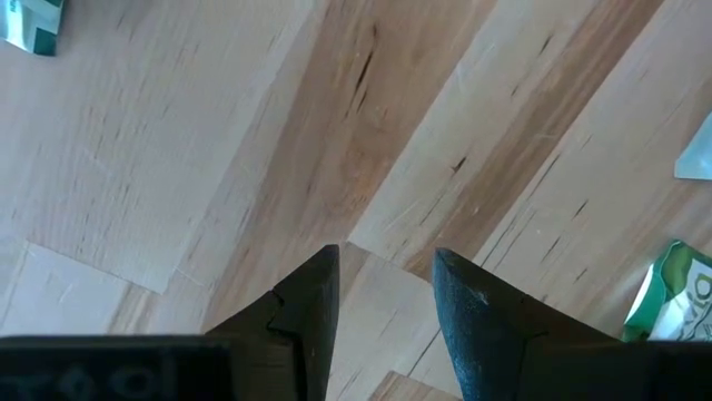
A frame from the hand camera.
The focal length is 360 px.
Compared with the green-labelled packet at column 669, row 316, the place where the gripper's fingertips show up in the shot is higher.
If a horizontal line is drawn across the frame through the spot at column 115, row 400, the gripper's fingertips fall above it.
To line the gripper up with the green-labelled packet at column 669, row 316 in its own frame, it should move 10.7 centimetres to the right and 3.0 centimetres down.
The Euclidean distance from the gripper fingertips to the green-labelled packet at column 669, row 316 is 11.2 centimetres.
